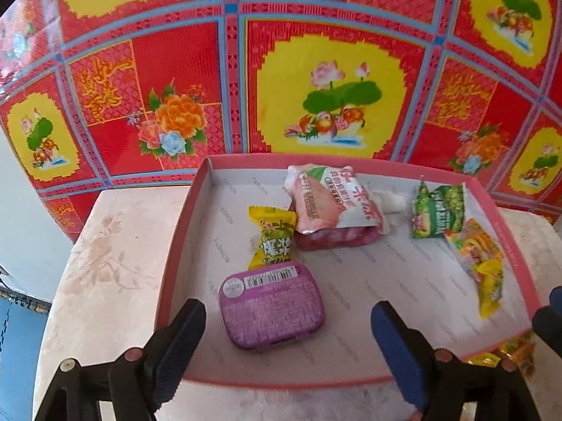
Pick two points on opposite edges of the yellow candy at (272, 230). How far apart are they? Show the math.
Actual size ≈ 3.9 cm
Opposite edges: (272, 207), (272, 264)
Size in pixels = 264 - 207 = 57 px
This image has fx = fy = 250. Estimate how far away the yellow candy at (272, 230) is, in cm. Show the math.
Distance = focal length * actual size / size in pixels = 250 * 3.9 / 57 = 17.1 cm
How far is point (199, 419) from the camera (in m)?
0.109
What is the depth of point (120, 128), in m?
0.168
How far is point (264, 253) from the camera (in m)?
0.165
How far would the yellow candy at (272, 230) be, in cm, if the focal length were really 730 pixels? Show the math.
Distance = focal length * actual size / size in pixels = 730 * 3.9 / 57 = 49.9 cm
